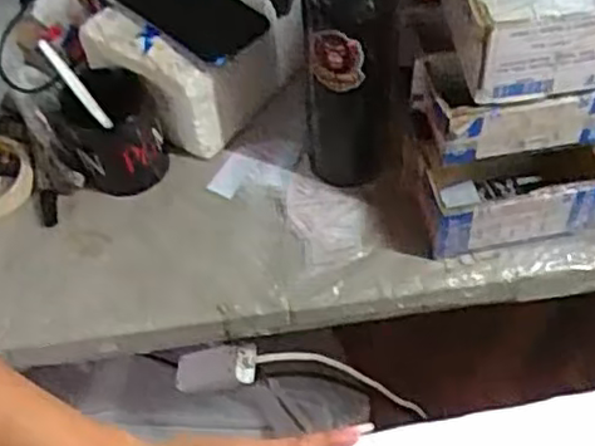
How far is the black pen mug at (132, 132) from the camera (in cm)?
76.8
